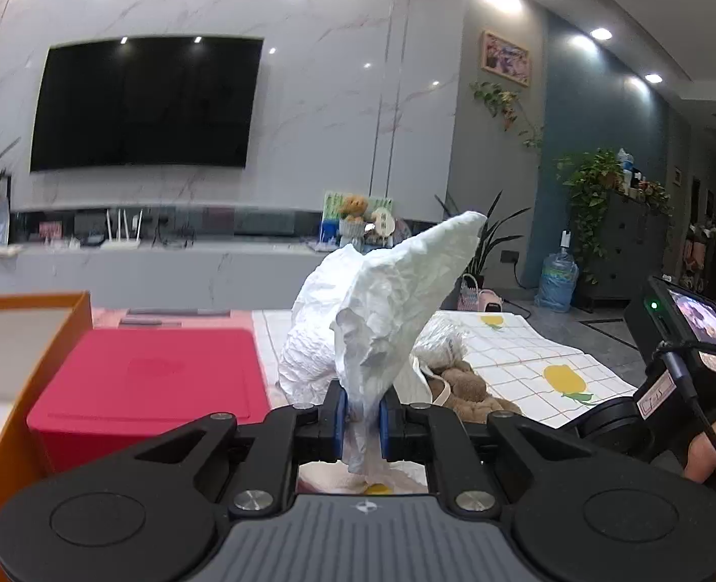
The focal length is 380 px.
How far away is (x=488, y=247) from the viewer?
217.0cm

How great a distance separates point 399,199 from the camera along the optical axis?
211.7 cm

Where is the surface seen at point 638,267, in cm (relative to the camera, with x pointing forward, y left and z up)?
(266.6, -247.5, 22.5)

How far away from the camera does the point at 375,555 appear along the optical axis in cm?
4.8

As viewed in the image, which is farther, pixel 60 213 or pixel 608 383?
pixel 60 213

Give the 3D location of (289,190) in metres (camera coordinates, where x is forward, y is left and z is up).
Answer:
(1.902, 0.359, 0.521)

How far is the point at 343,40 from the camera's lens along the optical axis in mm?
1742

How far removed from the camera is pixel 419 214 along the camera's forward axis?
85.96 inches

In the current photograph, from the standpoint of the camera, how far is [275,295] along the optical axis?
5.783 feet

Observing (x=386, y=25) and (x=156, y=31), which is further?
(x=386, y=25)

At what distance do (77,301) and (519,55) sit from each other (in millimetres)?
2832

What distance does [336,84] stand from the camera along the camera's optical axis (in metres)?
1.810

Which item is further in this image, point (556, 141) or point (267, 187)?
point (556, 141)

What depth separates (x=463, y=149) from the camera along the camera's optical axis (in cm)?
216.7

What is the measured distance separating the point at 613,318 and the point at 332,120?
243.8 cm

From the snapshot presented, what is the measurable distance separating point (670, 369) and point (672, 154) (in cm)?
474.2

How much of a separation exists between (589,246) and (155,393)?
2.956 meters

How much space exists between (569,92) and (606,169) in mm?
672

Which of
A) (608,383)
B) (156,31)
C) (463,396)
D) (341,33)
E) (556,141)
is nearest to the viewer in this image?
(463,396)

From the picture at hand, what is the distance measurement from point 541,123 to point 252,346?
278.1cm

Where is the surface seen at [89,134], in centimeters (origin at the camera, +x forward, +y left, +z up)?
(138.0, 130.5, 76.9)

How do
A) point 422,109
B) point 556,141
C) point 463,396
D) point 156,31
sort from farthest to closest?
point 556,141 → point 422,109 → point 156,31 → point 463,396

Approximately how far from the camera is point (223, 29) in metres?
1.522
